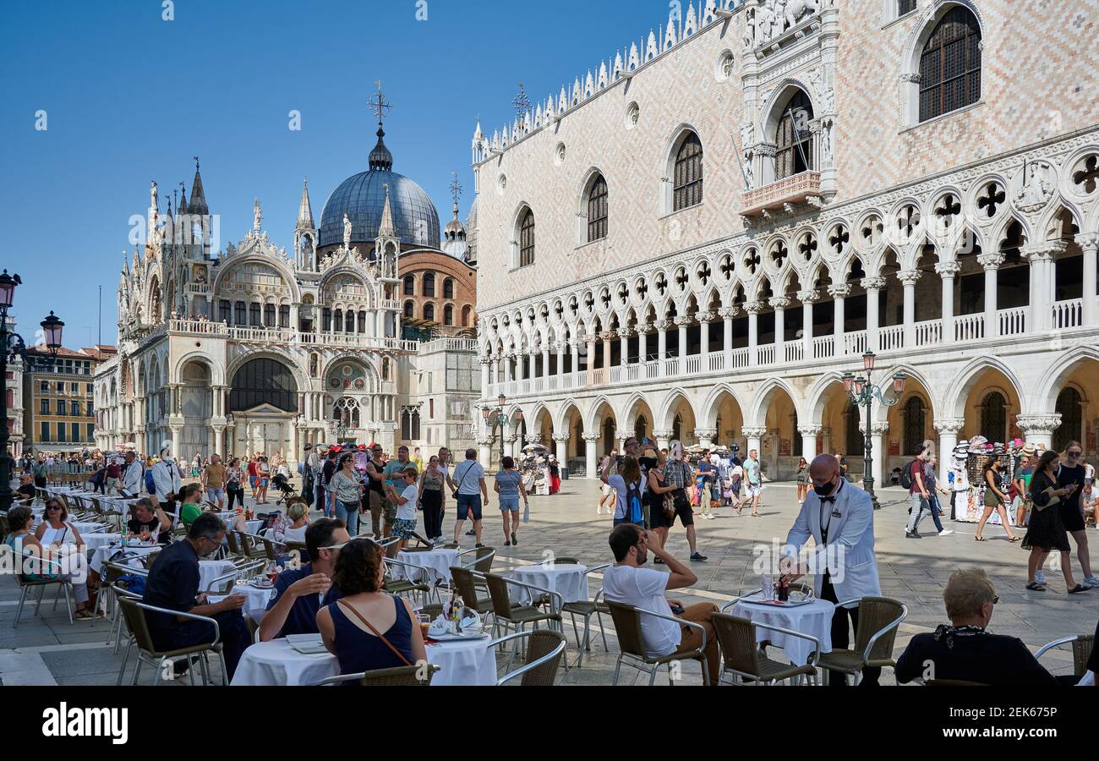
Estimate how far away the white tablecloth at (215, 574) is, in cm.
769.1
